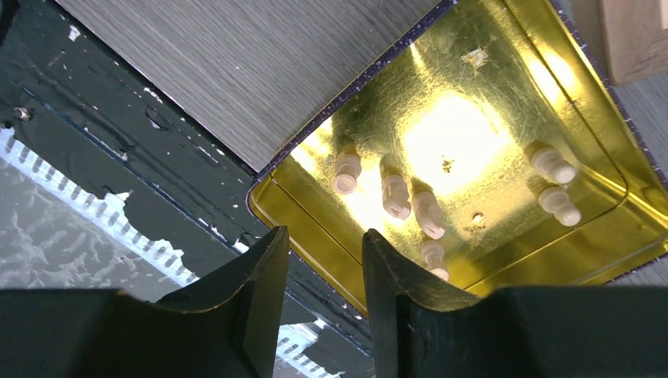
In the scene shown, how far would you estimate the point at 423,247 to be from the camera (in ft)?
0.79

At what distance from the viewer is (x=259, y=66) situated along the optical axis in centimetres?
20.9

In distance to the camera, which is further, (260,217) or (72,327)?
(260,217)

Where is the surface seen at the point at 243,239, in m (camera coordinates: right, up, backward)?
(-0.067, -0.036, -0.266)

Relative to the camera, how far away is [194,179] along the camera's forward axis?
0.25 meters

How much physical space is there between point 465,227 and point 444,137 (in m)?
0.07

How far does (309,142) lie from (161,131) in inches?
4.12

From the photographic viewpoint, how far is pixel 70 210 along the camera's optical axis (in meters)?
0.27

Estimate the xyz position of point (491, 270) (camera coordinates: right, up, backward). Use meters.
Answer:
(0.119, -0.057, -0.251)

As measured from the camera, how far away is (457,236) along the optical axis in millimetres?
242

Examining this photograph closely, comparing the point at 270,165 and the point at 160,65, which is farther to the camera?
the point at 160,65

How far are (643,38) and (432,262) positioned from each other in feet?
0.52

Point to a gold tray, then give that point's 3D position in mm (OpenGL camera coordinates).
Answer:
(473, 142), at (89, 32, -211)

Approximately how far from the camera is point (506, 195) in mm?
224

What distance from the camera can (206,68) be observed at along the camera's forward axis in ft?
0.70

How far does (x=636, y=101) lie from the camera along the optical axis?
0.19m

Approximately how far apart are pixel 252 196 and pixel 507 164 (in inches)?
6.25

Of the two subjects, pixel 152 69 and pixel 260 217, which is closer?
pixel 260 217
